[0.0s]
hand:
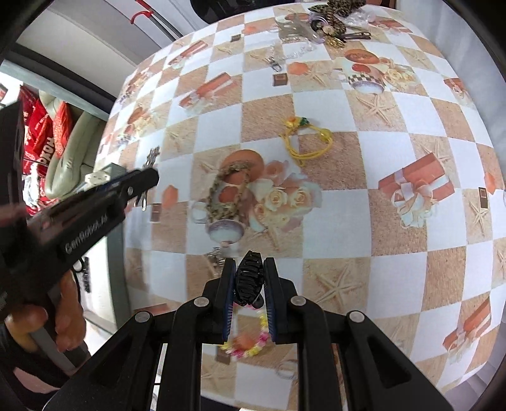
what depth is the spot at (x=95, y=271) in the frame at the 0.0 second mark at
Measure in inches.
Estimated at 11.5 in.
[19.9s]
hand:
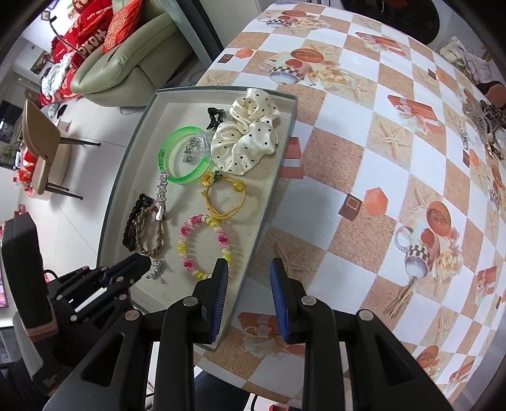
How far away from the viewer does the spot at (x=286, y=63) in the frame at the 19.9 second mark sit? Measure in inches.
The depth is 8.7 in.
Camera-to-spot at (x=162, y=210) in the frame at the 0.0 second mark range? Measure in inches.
I'd say 9.6 in.
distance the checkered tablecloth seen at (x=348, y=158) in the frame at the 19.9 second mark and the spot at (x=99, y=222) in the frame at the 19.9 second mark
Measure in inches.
It comes to 54.6 in.
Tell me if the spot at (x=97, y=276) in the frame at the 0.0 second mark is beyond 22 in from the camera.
no
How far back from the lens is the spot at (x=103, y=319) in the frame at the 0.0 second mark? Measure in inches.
That's 10.6 in.
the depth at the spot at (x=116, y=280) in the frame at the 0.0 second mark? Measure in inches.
Maybe 9.4 in.
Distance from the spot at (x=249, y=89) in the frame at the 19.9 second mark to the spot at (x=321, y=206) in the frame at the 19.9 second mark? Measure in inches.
Around 5.5 in.
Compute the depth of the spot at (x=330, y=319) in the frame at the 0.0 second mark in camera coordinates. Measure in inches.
I'd say 2.6 in.
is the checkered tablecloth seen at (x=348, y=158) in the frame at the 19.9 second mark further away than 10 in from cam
no
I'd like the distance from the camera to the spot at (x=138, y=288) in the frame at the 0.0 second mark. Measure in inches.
9.6 in or so.
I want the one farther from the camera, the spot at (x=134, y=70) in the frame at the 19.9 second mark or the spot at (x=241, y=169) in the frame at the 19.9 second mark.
Looks like the spot at (x=134, y=70) in the frame at the 19.9 second mark.
